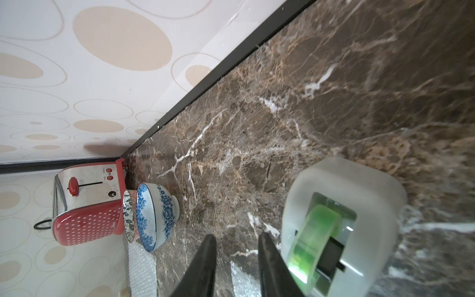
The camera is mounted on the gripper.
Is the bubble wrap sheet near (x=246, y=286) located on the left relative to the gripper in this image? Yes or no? No.
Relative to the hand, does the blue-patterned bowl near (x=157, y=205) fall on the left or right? Left.
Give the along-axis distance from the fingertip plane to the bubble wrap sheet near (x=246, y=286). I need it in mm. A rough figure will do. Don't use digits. Forty-seven millimetres.
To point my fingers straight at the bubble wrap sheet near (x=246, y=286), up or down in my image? Down.
